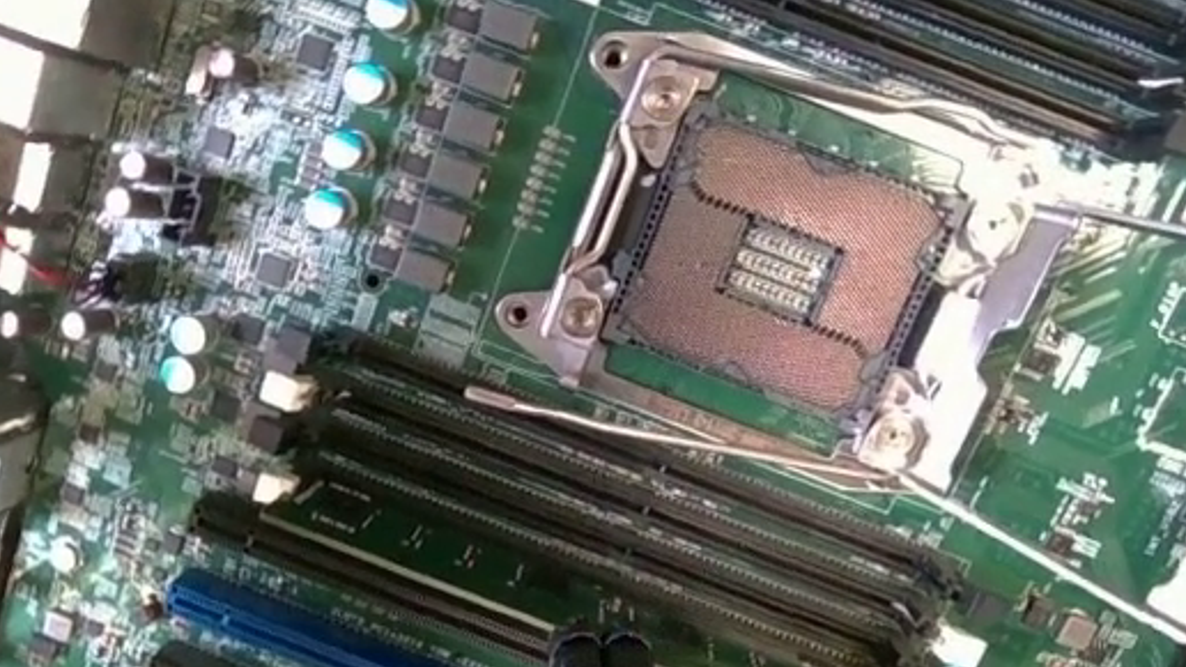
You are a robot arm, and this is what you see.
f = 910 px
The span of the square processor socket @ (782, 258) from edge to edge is 5.9 cm.
